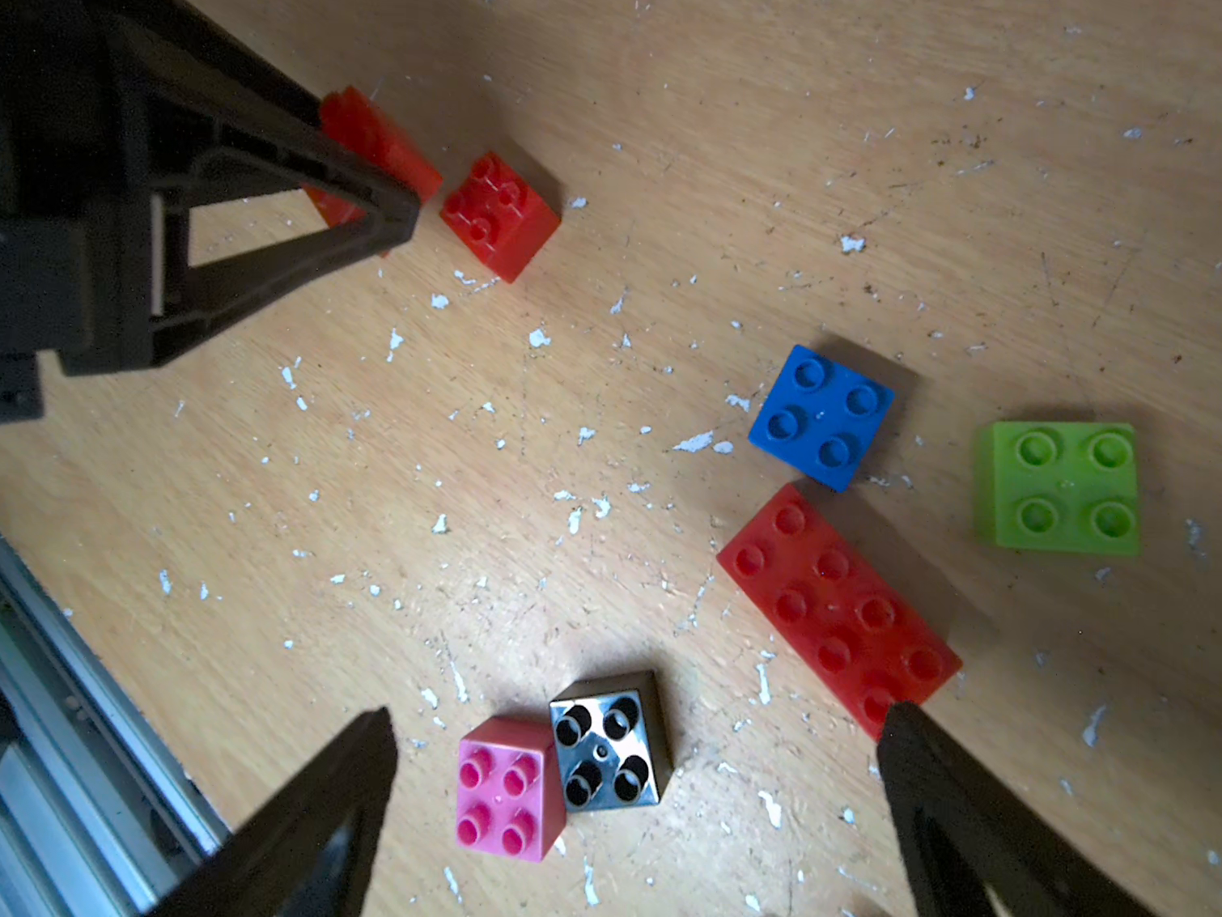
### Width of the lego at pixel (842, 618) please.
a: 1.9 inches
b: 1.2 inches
b

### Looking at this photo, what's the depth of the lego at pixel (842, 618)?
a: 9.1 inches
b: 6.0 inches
b

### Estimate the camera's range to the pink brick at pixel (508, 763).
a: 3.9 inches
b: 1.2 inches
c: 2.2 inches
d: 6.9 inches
d

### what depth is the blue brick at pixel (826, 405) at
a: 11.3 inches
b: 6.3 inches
b

